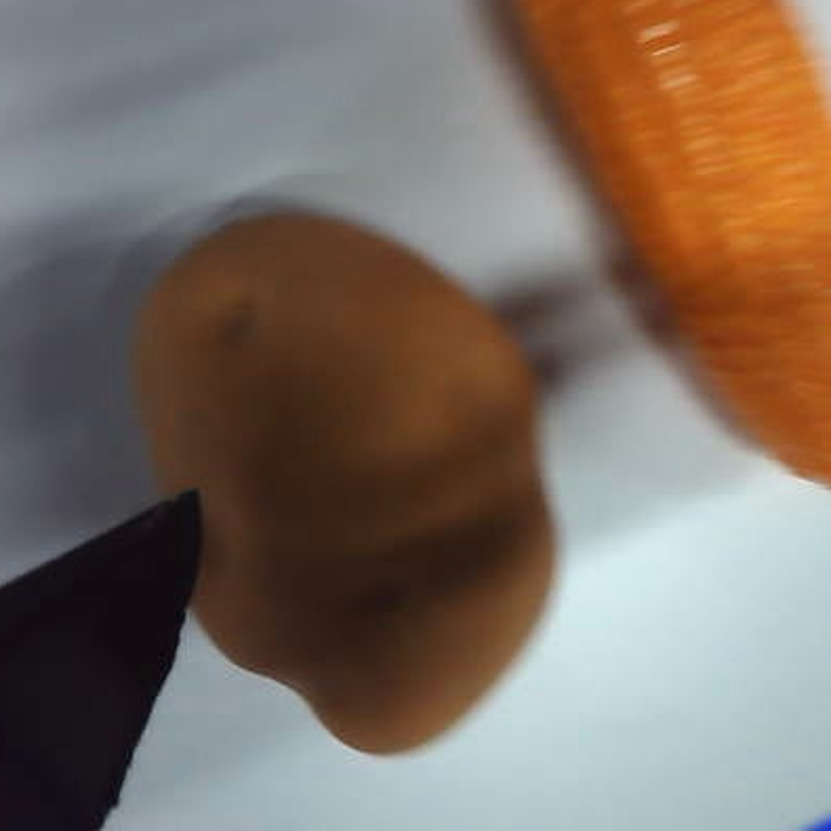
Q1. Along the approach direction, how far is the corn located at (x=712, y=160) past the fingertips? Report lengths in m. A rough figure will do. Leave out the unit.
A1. 0.06

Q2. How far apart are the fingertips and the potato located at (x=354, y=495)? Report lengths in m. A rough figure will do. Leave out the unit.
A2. 0.03

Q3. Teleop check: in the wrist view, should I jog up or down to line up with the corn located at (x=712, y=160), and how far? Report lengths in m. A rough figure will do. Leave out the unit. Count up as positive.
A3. 0.04

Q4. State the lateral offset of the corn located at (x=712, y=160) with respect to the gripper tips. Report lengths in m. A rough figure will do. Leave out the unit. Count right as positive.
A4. 0.03

